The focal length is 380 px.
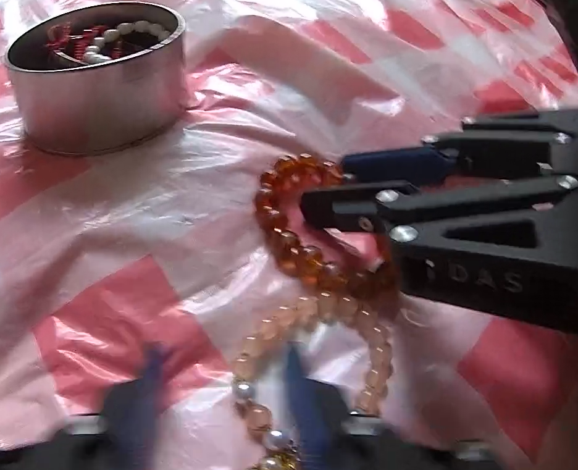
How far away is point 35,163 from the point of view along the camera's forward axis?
152mm

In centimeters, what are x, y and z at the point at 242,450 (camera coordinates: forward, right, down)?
(10.2, -1.2, 6.5)

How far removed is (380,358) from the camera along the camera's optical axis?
0.413ft

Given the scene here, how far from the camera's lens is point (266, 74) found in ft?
0.699

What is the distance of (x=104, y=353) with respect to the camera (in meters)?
0.114

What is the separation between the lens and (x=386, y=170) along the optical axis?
0.161 metres

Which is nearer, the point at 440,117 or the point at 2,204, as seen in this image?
the point at 2,204

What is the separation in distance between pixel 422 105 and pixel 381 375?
18.5cm

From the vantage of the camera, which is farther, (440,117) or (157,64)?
(440,117)

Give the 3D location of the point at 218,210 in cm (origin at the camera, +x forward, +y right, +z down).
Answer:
(15.5, -2.9, -1.0)

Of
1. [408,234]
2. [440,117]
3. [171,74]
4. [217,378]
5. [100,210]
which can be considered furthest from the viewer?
[440,117]

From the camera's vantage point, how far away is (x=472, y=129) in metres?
0.149

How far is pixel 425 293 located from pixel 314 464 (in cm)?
5.1

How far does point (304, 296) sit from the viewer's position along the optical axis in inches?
5.51

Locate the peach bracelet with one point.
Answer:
(381,356)

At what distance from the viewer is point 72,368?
0.108 meters

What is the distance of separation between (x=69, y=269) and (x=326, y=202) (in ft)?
0.339

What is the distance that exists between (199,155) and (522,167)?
14.0 centimetres
